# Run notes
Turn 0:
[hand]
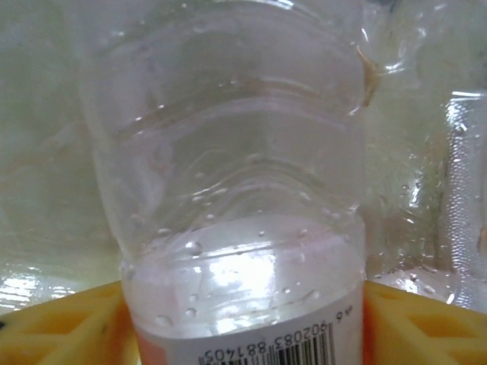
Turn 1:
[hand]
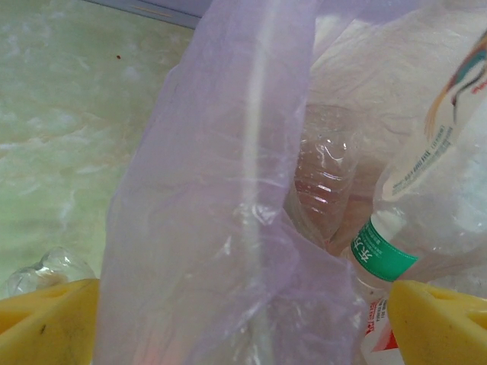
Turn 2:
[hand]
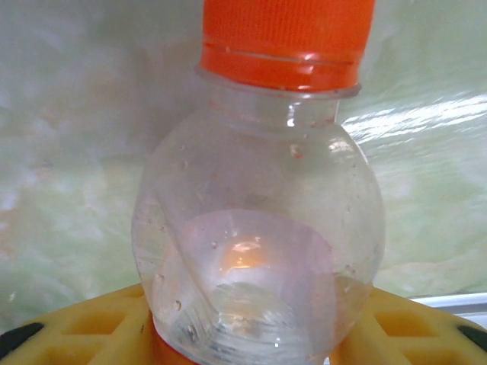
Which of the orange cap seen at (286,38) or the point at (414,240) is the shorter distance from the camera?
orange cap seen at (286,38)
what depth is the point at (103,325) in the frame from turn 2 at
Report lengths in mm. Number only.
71
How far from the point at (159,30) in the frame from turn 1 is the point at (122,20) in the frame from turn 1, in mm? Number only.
46
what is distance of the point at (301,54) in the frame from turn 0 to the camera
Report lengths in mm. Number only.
113
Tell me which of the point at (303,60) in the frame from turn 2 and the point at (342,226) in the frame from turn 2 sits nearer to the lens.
point at (303,60) in the frame from turn 2
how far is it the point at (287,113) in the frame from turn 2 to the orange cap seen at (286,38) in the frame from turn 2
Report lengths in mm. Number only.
27
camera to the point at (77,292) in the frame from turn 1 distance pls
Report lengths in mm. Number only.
80
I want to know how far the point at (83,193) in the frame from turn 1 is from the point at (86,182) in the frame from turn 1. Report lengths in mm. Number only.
11
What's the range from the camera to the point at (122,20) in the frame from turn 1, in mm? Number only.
366
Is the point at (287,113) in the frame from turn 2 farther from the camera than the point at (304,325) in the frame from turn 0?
Yes
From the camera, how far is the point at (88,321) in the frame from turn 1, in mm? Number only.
84
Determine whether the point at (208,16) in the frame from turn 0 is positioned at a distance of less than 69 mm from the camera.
No
